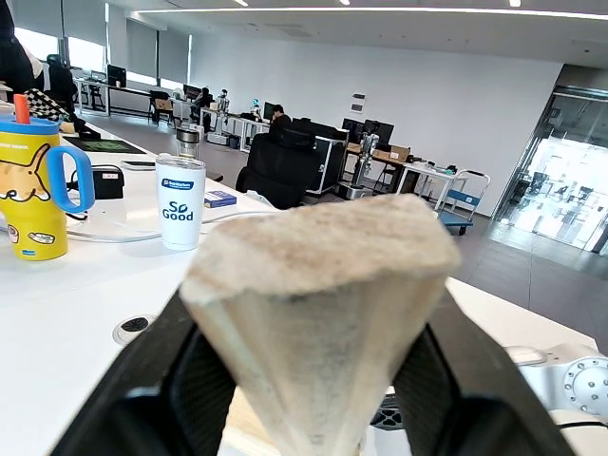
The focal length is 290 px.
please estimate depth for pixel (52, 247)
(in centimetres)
45.9 centimetres
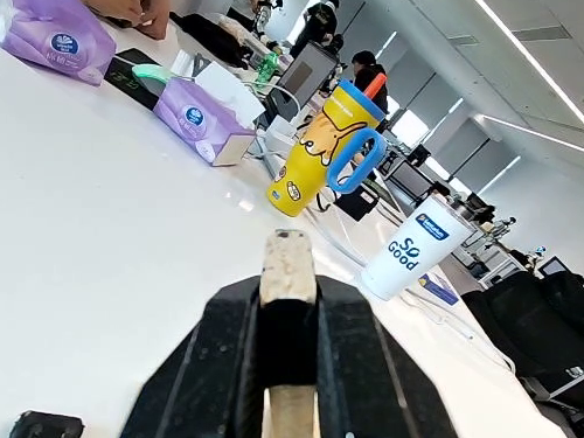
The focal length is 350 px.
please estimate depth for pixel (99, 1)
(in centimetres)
69.5 centimetres
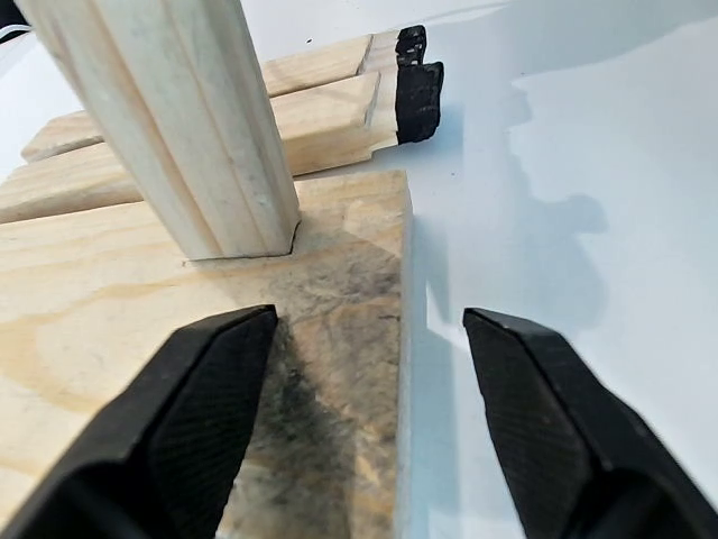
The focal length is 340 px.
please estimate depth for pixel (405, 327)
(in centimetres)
9.7 centimetres
